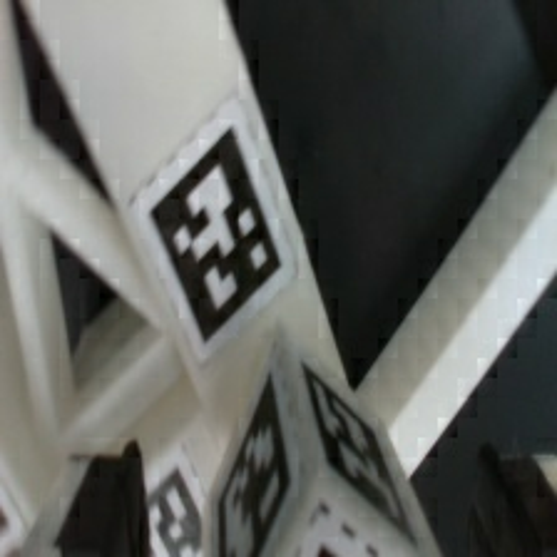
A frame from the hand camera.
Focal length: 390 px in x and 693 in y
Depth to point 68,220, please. 8.4 centimetres.
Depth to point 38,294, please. 8.7 centimetres.
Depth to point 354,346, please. 20.6 centimetres.
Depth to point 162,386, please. 9.2 centimetres.
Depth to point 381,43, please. 17.6 centimetres.
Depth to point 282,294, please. 8.4 centimetres.
